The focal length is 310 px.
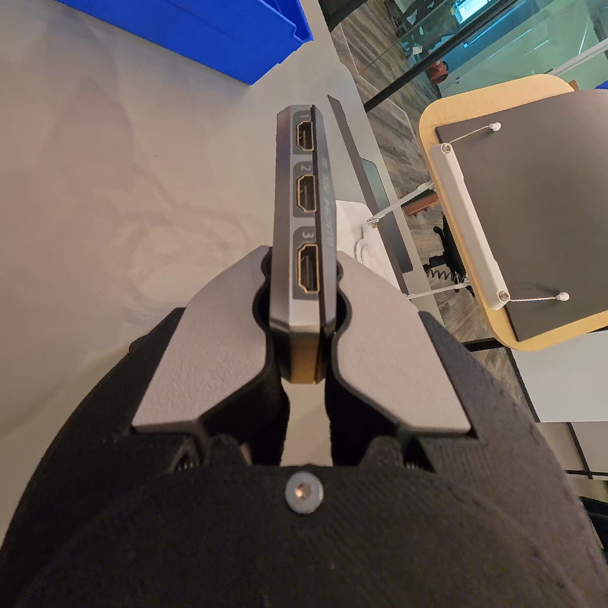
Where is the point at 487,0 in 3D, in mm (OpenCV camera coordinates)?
(2727, -4506, 4269)

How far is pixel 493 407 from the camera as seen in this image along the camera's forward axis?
69mm

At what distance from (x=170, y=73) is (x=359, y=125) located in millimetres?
485

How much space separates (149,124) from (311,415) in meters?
0.325

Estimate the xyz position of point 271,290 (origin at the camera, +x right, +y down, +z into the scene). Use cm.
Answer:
(-0.9, -0.4, 8.4)

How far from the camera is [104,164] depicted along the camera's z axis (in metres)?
0.237

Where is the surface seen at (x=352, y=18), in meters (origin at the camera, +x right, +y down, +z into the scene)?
(0.573, -3.386, 3.421)

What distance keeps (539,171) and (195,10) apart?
441 millimetres

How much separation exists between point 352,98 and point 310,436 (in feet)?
2.383

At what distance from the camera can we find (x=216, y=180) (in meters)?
0.321

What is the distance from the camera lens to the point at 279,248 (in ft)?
0.294

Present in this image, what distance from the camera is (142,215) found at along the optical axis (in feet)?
0.824

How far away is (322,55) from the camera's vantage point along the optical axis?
0.630 meters

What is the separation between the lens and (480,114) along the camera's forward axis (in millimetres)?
395

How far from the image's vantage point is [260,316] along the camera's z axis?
0.095 metres

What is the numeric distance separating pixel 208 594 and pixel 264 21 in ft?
1.400

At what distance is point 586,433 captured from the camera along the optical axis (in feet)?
13.530

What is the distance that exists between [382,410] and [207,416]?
0.036 metres
